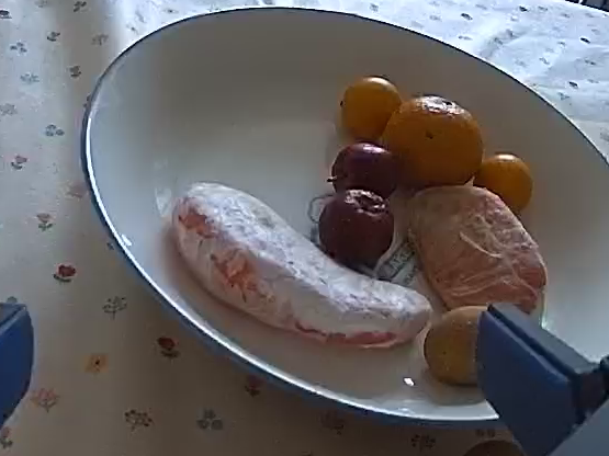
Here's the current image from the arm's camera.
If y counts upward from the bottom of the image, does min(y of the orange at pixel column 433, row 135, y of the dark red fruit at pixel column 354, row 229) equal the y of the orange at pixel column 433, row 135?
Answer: No.
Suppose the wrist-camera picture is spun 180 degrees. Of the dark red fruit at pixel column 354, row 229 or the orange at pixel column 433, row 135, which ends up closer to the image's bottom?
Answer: The orange.
